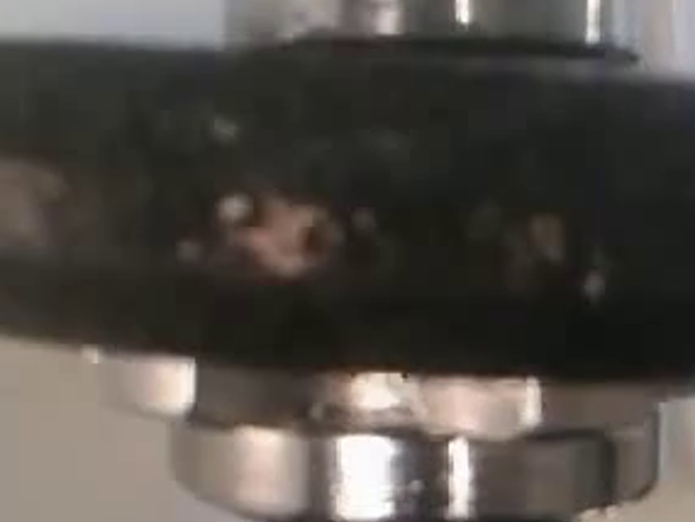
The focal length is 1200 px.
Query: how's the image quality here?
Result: Blurry and low-res
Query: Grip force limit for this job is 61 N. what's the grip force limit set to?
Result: The grip force limit is 61 N.
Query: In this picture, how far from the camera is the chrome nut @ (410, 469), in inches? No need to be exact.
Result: 3 in
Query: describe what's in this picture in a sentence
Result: A blurry close-up of a dark, worn disc with pale and reddish patches on its edge, with shiny metal parts above and below it.
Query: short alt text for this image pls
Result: Worn black disc with shiny metal fittings
